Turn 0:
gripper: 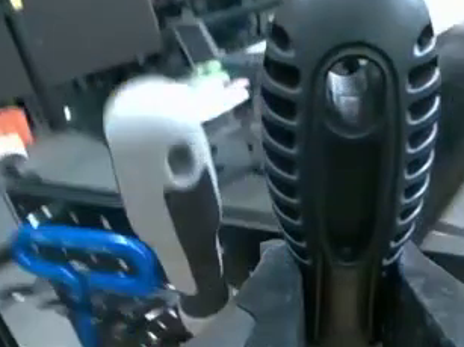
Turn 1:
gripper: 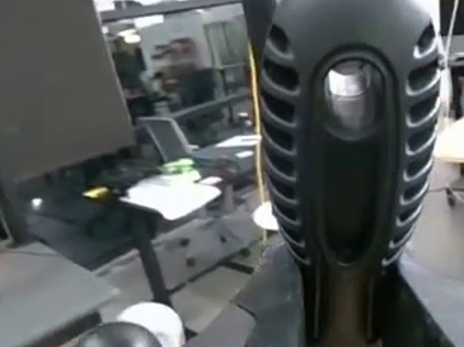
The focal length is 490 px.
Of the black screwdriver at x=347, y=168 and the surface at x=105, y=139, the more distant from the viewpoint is the surface at x=105, y=139.
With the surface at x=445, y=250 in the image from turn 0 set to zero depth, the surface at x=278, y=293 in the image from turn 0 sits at -6 cm.
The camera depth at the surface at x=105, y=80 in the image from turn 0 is 344 cm.
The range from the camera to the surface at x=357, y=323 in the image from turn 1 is 9 cm.
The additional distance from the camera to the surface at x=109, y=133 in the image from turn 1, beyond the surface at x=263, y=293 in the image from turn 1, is 331 cm.
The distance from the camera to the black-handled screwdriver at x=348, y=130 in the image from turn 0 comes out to 7 cm.
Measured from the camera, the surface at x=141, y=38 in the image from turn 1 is 372 cm away.
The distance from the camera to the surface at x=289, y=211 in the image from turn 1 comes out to 8 cm.
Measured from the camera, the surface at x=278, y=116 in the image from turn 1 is 8 cm away.
